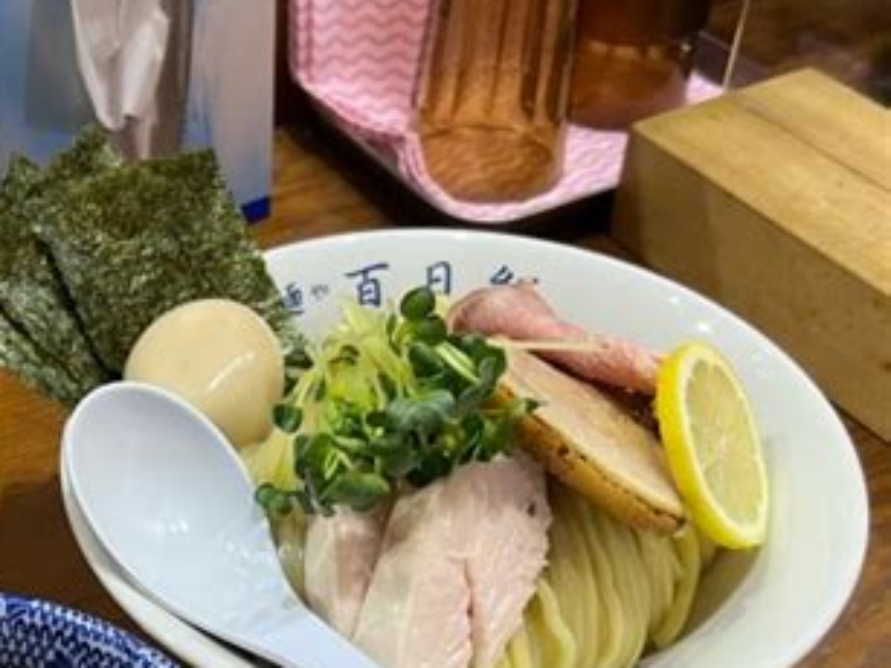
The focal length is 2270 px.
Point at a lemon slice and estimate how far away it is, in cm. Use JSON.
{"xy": [712, 445], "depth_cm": 59.3}
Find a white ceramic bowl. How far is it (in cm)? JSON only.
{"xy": [735, 585], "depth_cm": 60.0}
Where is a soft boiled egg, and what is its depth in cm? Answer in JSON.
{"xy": [216, 364], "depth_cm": 62.9}
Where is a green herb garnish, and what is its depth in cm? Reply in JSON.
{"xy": [390, 408], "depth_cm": 57.8}
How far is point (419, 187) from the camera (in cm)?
80.3
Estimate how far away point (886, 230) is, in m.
0.705
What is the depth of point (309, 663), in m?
0.552
